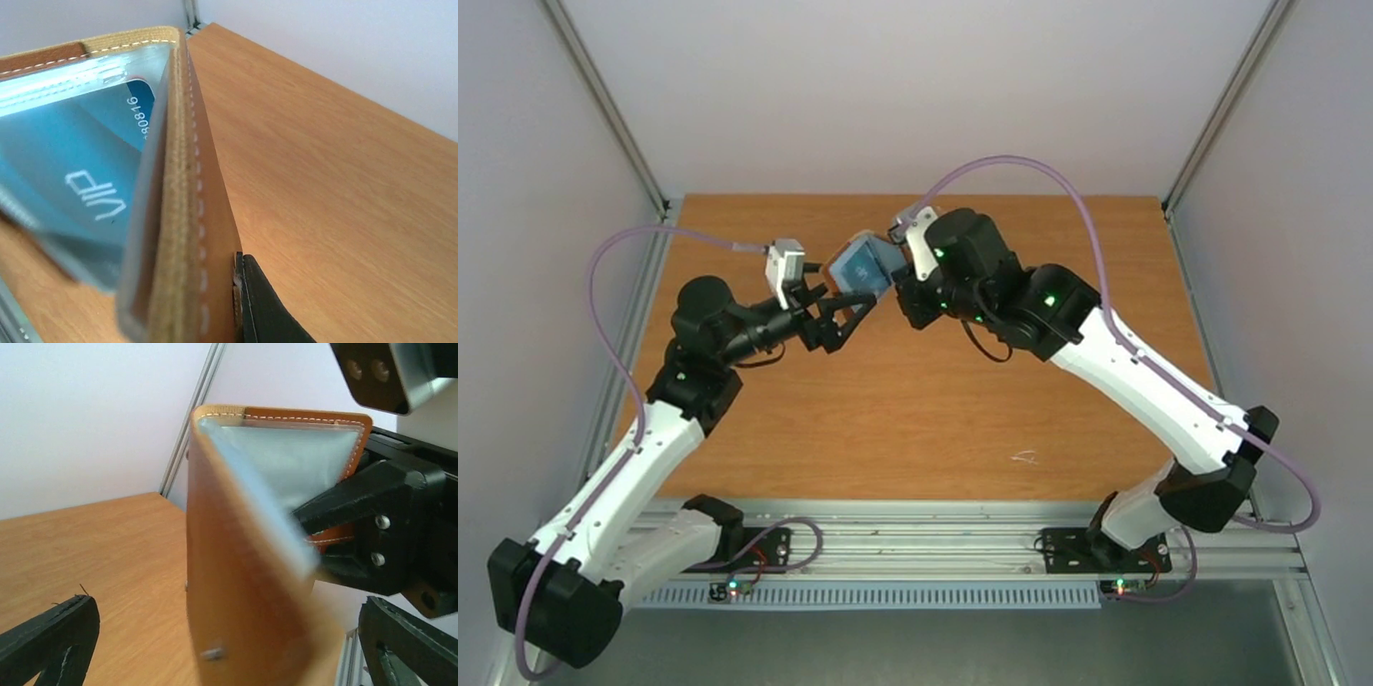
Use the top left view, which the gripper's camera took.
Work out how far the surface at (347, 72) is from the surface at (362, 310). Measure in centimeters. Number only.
45.0
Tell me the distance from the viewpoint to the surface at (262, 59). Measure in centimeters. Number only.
66.9
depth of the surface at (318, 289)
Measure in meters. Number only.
0.408
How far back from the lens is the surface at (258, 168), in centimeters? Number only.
51.7
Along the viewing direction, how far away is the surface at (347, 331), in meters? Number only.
0.379
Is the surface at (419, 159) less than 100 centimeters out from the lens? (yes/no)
yes
